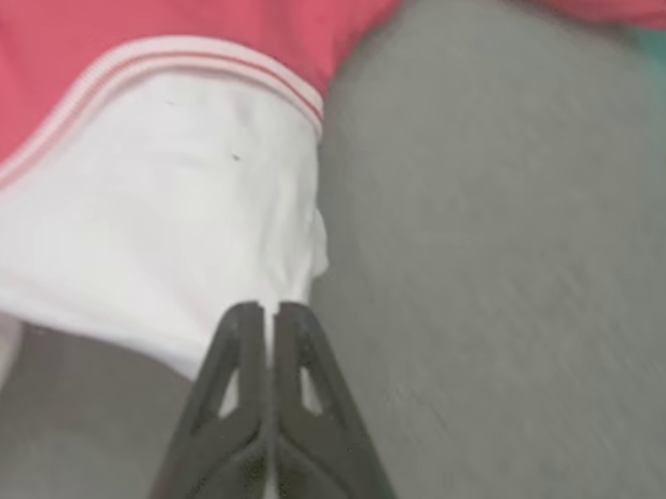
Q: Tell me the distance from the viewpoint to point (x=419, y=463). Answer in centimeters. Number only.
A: 21.1
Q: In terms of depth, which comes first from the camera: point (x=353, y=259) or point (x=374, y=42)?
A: point (x=353, y=259)
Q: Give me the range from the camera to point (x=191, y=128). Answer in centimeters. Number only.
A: 17.2
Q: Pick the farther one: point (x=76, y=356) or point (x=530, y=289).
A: point (x=530, y=289)
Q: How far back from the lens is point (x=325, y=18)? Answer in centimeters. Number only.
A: 27.0
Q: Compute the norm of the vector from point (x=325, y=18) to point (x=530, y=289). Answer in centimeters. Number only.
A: 12.7
